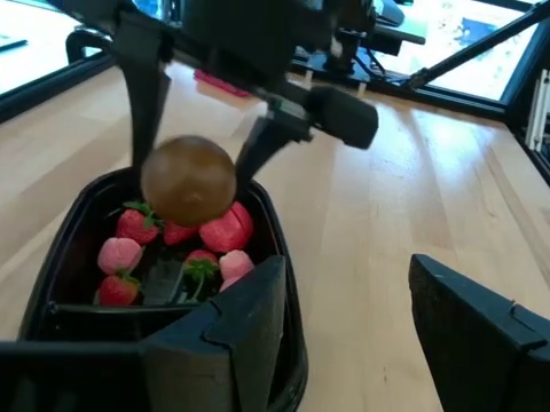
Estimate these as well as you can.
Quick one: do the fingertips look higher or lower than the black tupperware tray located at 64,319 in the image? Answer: Higher.
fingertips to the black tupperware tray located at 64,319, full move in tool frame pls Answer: 14.9 cm left, then 7.6 cm down, then 8.0 cm forward.
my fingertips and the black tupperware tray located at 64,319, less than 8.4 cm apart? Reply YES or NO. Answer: NO.
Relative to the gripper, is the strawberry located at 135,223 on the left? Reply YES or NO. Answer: YES.
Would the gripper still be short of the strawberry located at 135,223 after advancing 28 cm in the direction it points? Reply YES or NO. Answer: NO.
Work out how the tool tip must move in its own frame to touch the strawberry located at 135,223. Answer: 14.5 cm left, then 5.4 cm down, then 17.3 cm forward.
